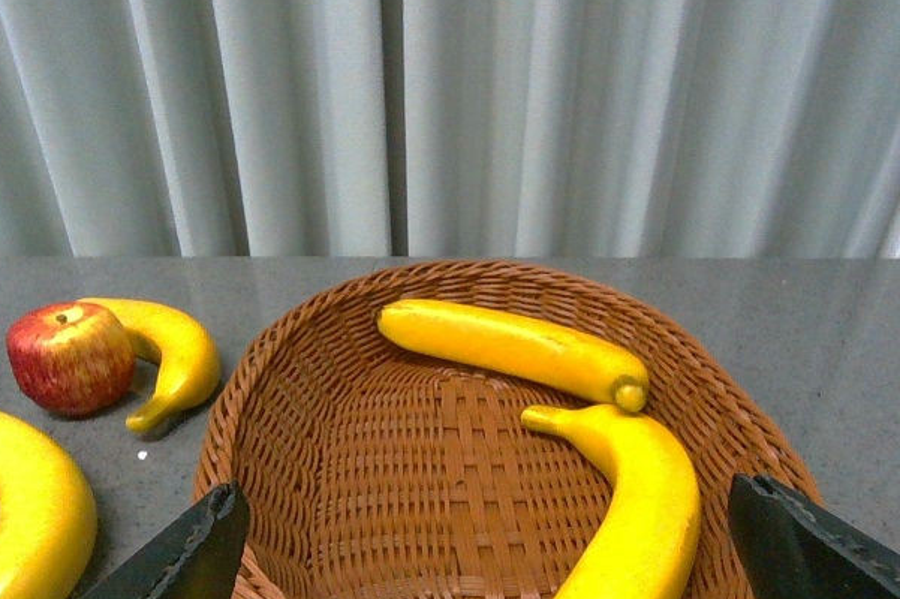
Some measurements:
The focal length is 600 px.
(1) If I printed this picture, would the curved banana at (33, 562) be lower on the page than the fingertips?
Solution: Yes.
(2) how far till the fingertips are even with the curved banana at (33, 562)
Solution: 9.5 centimetres.
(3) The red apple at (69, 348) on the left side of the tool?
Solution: Yes.
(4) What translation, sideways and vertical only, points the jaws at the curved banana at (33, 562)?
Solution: Left by 17.0 centimetres and down by 12.7 centimetres.
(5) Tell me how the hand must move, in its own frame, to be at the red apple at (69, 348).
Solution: Left by 22.6 centimetres, down by 10.7 centimetres and forward by 24.2 centimetres.
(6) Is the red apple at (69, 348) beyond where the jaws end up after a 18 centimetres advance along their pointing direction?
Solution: Yes.
